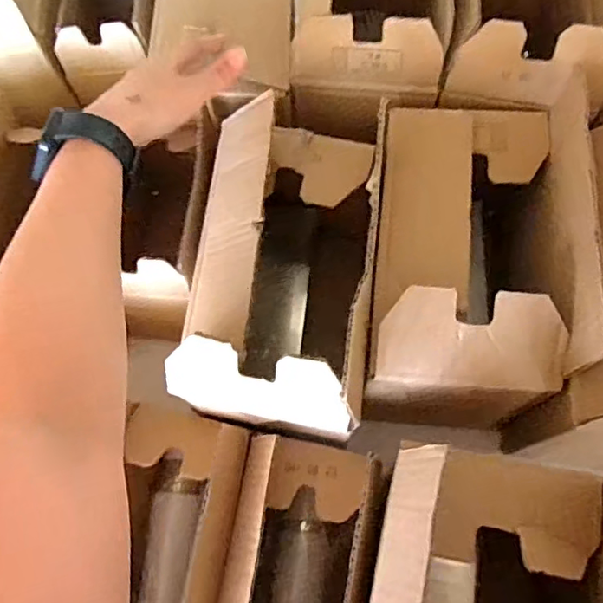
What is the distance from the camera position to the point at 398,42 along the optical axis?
43.8cm

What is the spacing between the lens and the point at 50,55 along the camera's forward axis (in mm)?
546

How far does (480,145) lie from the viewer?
0.45 meters

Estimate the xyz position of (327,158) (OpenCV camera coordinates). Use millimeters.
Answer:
(21, -114, 449)

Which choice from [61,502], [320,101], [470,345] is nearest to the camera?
[61,502]

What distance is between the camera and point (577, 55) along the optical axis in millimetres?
421

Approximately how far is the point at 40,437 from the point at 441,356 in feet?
0.81

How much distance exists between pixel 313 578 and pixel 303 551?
0.02 m

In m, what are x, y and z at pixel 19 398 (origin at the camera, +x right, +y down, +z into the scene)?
(-0.116, 0.040, 0.232)

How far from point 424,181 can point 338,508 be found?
0.25 meters

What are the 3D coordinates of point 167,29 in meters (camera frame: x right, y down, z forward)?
(-0.126, -0.257, 0.528)

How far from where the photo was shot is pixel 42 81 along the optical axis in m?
0.56

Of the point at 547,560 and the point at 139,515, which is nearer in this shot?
the point at 547,560

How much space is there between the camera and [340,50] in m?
0.46

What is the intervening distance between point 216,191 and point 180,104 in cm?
7.2

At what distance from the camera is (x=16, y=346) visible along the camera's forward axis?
0.795ft

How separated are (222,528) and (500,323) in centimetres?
23.0

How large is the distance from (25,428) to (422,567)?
20.1 centimetres

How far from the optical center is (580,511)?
334 millimetres

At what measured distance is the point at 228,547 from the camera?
15.21 inches

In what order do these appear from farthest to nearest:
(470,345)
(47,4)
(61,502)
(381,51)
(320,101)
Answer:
1. (47,4)
2. (320,101)
3. (381,51)
4. (470,345)
5. (61,502)

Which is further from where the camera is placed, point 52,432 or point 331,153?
point 331,153
